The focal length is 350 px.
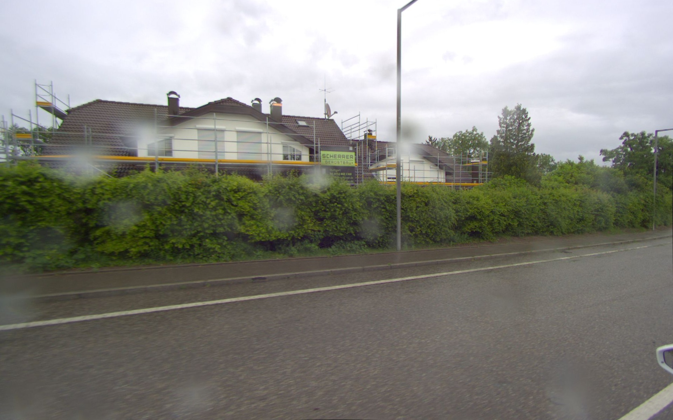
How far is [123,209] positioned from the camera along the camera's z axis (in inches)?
316

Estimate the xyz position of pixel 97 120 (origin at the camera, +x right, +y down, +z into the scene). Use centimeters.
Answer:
(-1357, -495, 1941)

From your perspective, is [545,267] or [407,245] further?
[407,245]

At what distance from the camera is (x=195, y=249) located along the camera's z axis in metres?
8.88

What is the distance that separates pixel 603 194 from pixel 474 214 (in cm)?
1509

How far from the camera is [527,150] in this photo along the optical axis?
21.3 metres

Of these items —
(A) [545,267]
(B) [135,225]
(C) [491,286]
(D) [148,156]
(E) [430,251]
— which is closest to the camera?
(C) [491,286]

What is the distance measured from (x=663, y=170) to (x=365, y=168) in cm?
5316

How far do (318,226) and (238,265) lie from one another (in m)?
2.89

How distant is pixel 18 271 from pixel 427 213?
1204 centimetres

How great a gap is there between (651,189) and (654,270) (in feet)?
90.0

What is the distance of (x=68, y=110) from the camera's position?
64.2 ft

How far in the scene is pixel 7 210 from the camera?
23.4 ft

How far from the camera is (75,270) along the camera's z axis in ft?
24.1

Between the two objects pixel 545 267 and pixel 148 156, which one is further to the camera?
pixel 148 156

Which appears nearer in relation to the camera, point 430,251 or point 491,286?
point 491,286

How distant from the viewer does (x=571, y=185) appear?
24.5 meters

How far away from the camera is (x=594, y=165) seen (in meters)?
27.7

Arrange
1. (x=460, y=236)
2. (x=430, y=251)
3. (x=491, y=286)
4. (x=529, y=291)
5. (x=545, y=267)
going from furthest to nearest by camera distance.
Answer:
1. (x=460, y=236)
2. (x=430, y=251)
3. (x=545, y=267)
4. (x=491, y=286)
5. (x=529, y=291)

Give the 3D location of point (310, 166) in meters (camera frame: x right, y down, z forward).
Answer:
(-1.63, -2.53, 19.87)

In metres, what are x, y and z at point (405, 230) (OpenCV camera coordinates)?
(2.47, 0.64, 12.85)

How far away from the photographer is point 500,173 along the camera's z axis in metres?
21.0

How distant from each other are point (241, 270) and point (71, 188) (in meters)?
4.28
